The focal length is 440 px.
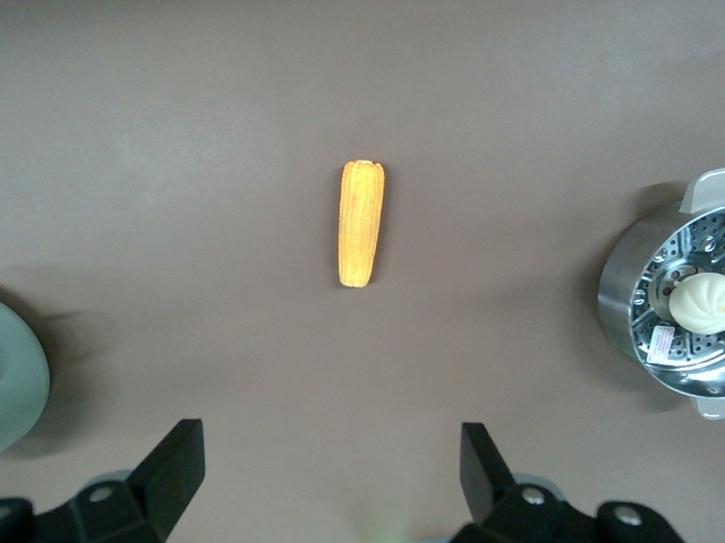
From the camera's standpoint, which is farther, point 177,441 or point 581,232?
point 581,232

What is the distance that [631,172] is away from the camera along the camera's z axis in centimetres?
55.3

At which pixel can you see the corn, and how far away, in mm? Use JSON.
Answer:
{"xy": [363, 222], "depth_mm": 522}

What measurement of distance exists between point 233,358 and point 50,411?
294 millimetres

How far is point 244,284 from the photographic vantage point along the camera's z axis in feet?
1.943

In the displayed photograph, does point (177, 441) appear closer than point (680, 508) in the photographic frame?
Yes

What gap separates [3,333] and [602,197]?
31.04 inches

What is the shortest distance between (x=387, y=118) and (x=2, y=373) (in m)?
0.592

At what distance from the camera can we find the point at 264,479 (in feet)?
2.188

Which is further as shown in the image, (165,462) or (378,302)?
(378,302)

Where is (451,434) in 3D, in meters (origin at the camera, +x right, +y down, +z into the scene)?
(0.127, 0.239, 0.645)

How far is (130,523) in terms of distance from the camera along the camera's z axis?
9.8 centimetres

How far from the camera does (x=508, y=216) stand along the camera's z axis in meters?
0.567

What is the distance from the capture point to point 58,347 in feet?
2.025

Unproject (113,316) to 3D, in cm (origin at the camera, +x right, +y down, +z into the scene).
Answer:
(-34.9, 6.0, 60.5)

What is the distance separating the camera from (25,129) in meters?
0.546

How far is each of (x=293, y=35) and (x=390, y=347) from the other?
1.366 ft

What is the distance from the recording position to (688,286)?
1.824 ft
